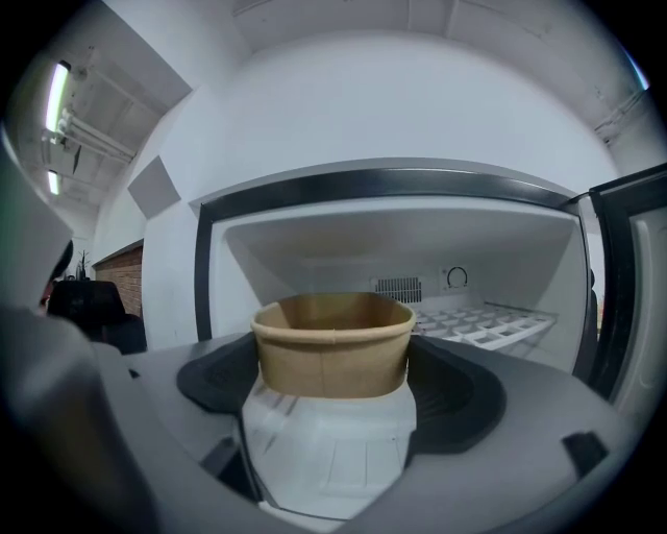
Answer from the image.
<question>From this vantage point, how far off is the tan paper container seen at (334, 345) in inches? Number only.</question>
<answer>2.4</answer>
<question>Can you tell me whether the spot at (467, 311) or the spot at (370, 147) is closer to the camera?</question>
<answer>spot at (467, 311)</answer>
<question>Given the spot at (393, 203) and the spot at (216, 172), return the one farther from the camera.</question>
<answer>spot at (216, 172)</answer>
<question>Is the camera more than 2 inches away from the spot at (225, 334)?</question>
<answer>yes</answer>
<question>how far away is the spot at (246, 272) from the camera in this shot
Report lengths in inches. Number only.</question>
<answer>5.3</answer>
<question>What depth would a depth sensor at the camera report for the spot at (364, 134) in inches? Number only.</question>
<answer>15.6</answer>
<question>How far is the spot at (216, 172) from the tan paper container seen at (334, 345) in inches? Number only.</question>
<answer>28.3</answer>
